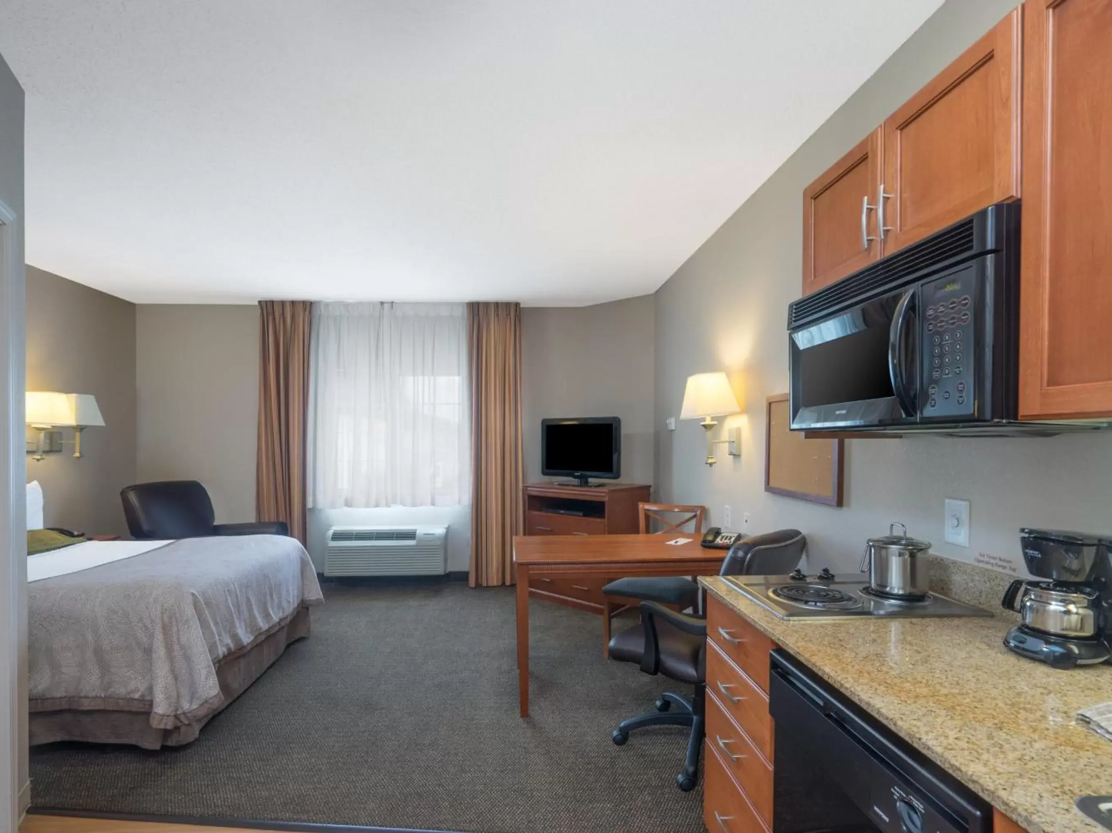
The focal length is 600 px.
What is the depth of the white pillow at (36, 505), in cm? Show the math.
Edge pixels: (34, 480), (35, 529)
Actual size across the view ~ 29.4 cm
Size in the image = sqrt((35 - 34)**2 + (529 - 480)**2) = 49 px
Distance = focal length * actual size / size in the image = 600 * 29.4 / 49 = 360.0 cm
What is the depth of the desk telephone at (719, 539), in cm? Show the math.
Edge pixels: (702, 535), (741, 539)
Actual size across the view ~ 18.5 cm
Size in the image = sqrt((741 - 702)**2 + (539 - 535)**2) = 39 px
Distance = focal length * actual size / size in the image = 600 * 18.5 / 39 = 284.6 cm
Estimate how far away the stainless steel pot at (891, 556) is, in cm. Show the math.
Edge pixels: (896, 521), (896, 599)
Actual size across the view ~ 20.4 cm
Size in the image = 599 - 521 = 78 px
Distance = focal length * actual size / size in the image = 600 * 20.4 / 78 = 156.9 cm
